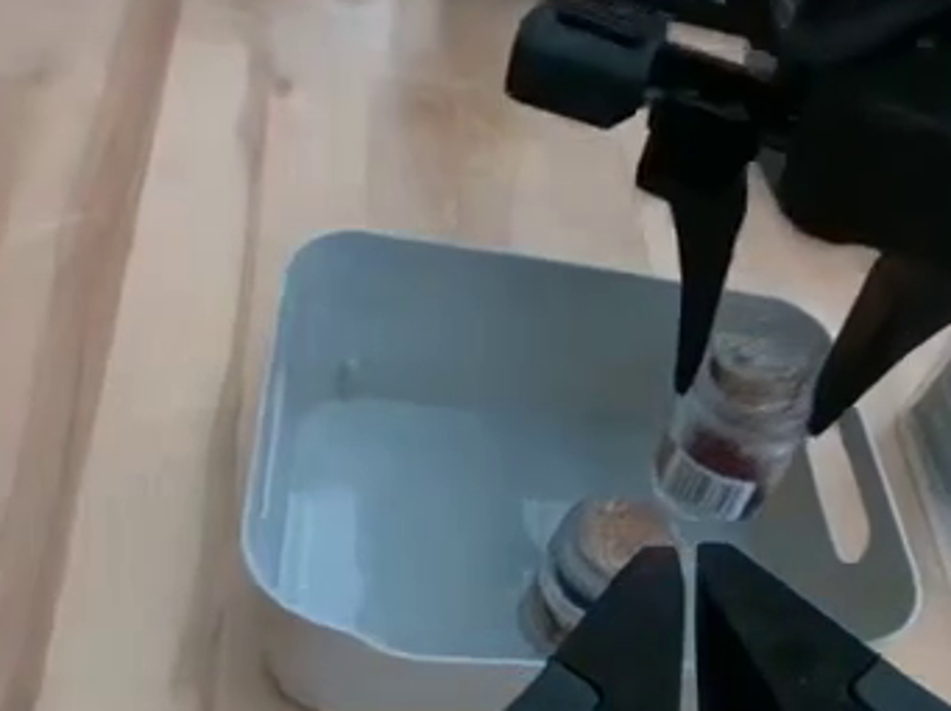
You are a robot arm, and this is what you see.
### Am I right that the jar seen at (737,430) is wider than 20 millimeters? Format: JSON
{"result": true}

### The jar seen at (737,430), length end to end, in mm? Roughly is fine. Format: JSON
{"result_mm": 63}

